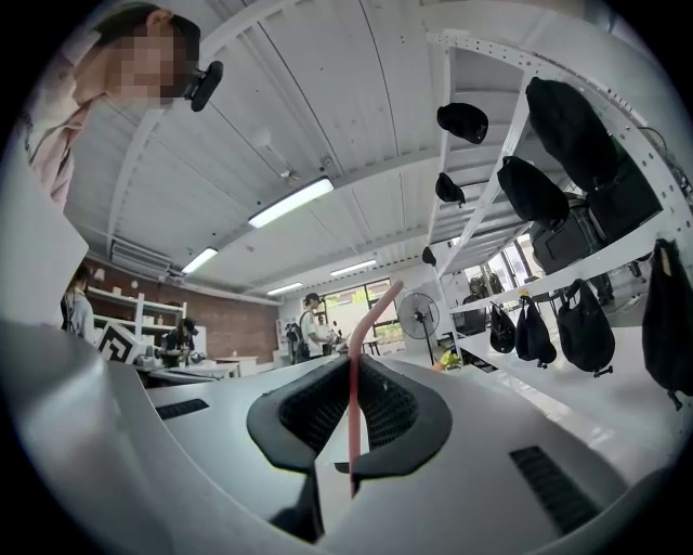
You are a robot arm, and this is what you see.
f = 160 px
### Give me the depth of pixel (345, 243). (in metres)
3.696

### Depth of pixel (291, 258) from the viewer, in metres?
3.841

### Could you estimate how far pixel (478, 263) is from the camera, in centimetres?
167.7

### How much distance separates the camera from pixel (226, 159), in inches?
53.1

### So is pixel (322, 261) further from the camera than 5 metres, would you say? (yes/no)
No.

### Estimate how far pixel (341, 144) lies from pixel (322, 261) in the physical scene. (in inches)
111.5

